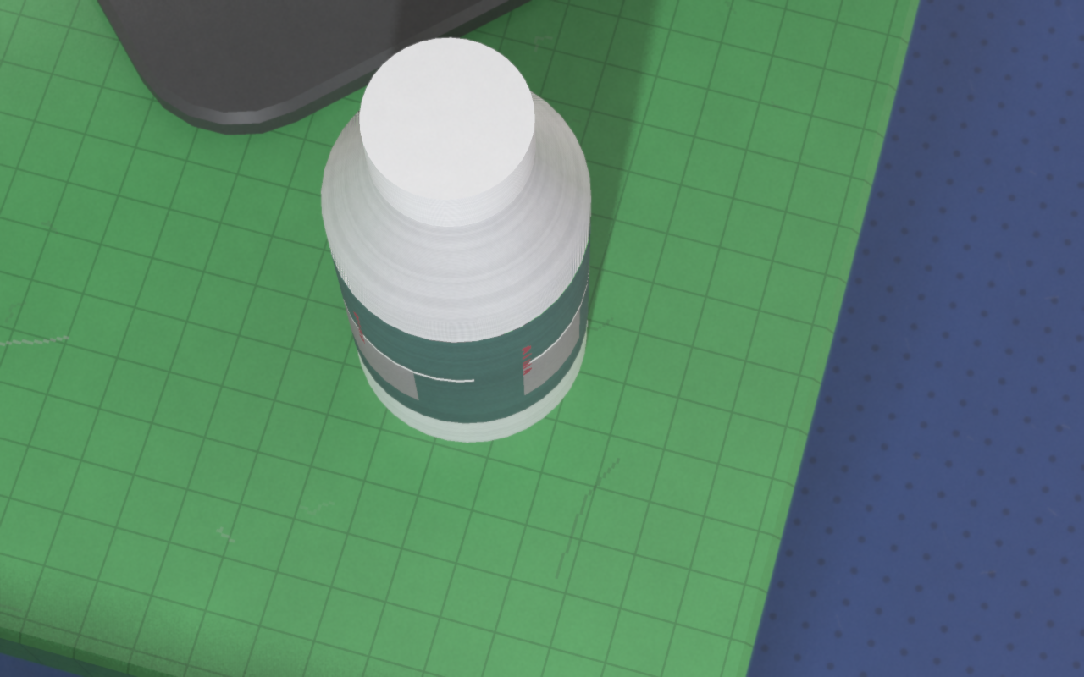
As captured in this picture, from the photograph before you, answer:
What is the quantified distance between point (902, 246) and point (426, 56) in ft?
2.910

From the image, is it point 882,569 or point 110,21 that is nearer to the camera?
point 110,21

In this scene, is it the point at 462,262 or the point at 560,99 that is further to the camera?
the point at 560,99

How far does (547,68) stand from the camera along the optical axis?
0.544 meters

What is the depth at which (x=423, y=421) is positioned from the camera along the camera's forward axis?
1.668ft

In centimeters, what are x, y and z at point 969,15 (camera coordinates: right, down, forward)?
(23.3, -17.6, 132.0)

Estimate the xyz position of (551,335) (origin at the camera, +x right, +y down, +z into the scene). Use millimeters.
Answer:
(2, -1, 470)

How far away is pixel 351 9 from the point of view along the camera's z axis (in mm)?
538

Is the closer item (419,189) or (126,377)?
(419,189)

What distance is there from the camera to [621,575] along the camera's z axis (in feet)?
1.668

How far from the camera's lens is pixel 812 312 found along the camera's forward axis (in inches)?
20.71

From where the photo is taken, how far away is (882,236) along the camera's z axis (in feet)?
4.202

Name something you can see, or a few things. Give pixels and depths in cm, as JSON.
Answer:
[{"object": "bottle", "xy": [461, 242], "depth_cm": 42.6}]

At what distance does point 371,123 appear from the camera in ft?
1.356

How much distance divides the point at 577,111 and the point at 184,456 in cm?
11.6

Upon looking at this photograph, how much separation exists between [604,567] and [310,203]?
10.4cm

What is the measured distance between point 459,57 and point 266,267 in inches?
4.98

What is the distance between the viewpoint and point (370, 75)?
53.8 cm
